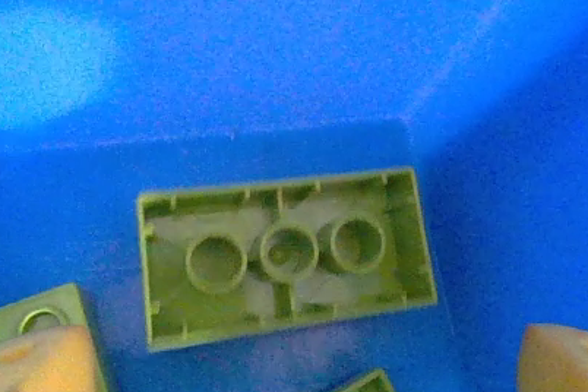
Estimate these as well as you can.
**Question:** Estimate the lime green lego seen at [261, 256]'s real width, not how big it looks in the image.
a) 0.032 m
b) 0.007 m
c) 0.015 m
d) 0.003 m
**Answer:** a

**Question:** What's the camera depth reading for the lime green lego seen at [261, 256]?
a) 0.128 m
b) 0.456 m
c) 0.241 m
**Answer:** a

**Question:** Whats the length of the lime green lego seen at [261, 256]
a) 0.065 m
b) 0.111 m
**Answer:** a

